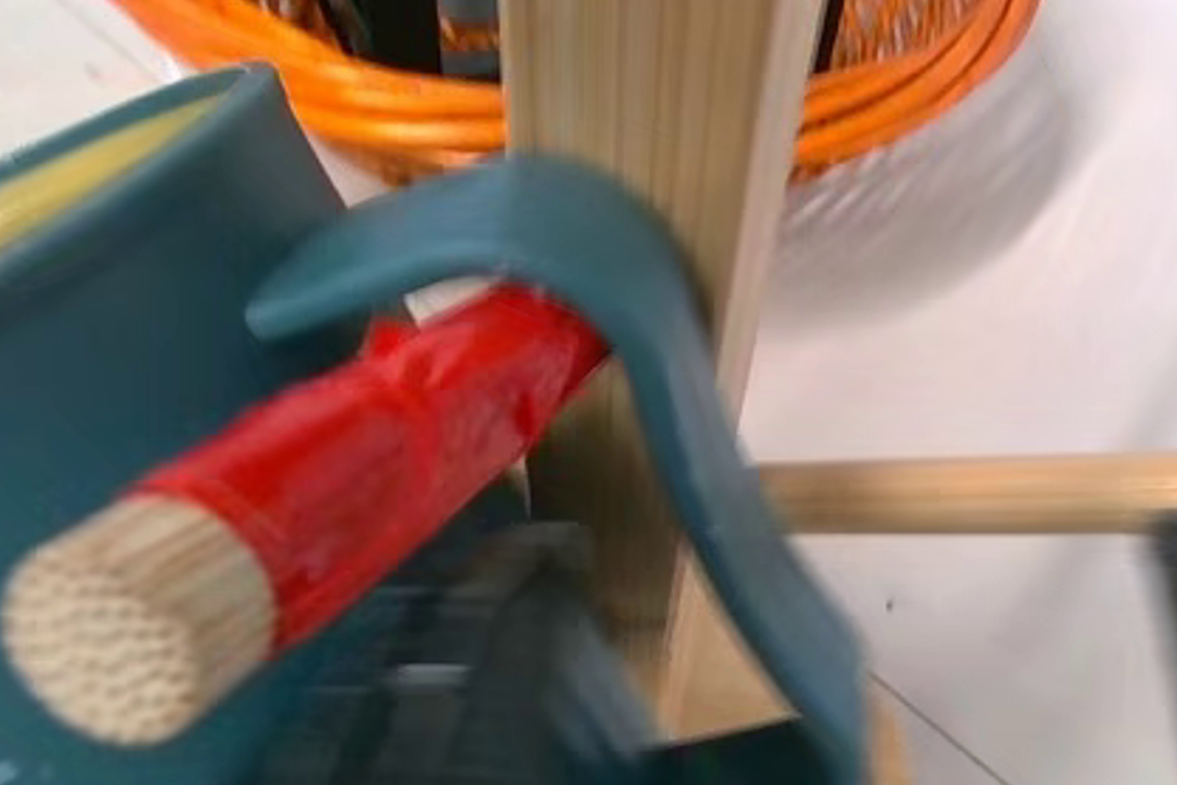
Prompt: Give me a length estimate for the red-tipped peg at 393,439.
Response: 0.045 metres

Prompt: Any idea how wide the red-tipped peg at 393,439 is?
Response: 0.013 metres

